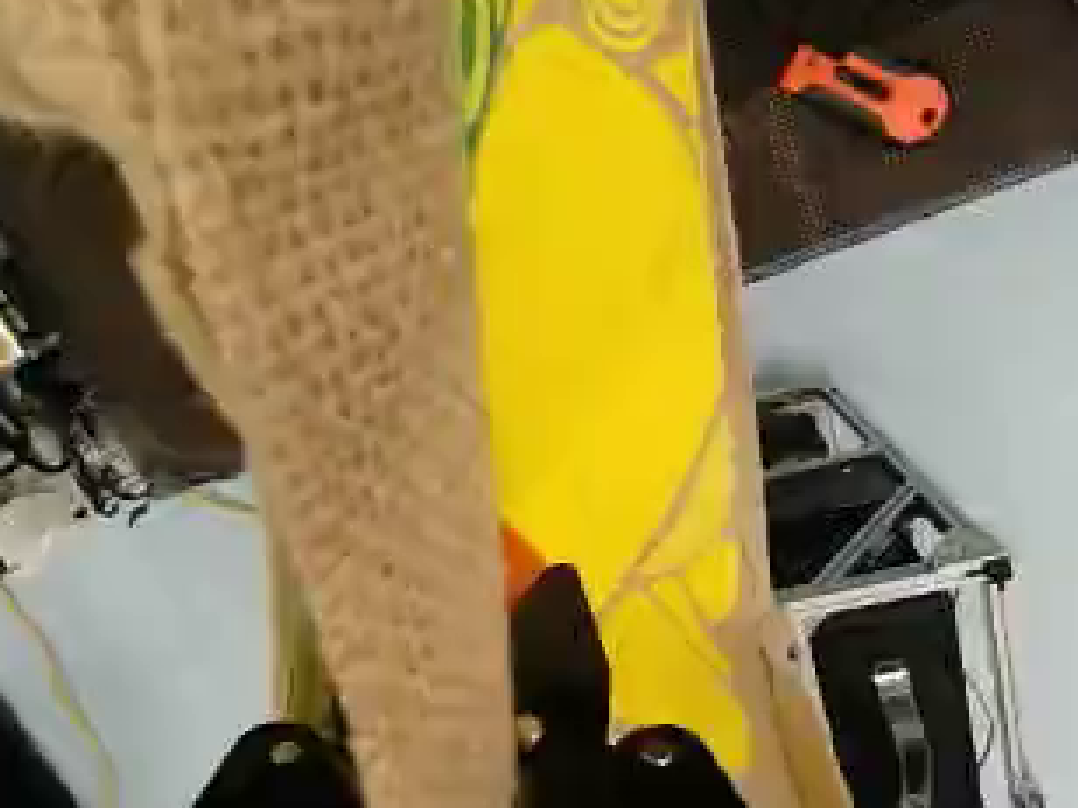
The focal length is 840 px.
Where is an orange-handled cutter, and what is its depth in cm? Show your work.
Pixel: (897, 99)
Edge pixels: (797, 54), (943, 122)
Size in the image = √((943 − 797)² + (122 − 54)²) = 161 px
Real size ≈ 9.9 cm
Depth = focal length × real size / size in the image = 840 × 9.9 / 161 = 51.7 cm
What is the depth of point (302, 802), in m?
0.12
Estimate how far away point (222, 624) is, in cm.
144.2
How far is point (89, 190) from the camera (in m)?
0.58
